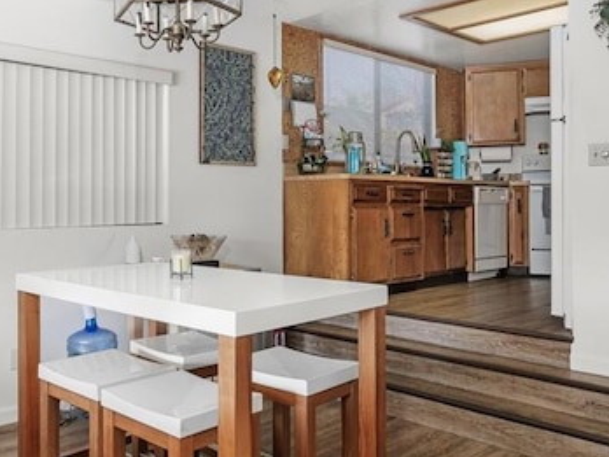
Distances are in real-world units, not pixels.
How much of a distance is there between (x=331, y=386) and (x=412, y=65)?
199 inches

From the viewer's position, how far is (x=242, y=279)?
2.46 metres

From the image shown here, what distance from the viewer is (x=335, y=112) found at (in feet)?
19.0

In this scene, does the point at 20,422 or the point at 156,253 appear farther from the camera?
the point at 156,253

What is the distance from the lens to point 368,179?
193 inches

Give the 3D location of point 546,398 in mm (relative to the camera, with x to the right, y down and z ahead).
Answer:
(1163, 823, 3512)

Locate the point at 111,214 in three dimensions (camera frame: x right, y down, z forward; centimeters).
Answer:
(-118, -8, 392)

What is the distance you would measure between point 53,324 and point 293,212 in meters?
2.10

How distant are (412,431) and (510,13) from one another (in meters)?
3.16

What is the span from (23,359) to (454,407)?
2209 millimetres

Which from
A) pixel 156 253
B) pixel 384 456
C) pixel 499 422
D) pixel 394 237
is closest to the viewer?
pixel 384 456

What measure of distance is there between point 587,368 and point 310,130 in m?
2.63

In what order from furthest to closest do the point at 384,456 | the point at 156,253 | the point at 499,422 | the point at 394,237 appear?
the point at 394,237 → the point at 156,253 → the point at 499,422 → the point at 384,456

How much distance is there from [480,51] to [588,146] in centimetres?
312

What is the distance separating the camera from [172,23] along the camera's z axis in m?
2.20

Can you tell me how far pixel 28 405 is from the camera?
2462 mm

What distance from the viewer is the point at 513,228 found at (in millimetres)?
6756

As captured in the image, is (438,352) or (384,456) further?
(438,352)

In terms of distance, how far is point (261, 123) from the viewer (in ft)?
16.0

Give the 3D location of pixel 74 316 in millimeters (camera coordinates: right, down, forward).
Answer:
(-1334, 510, 3718)

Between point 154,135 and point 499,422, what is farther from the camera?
point 154,135

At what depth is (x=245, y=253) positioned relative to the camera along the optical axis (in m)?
4.79

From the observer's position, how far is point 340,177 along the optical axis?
4.77 metres
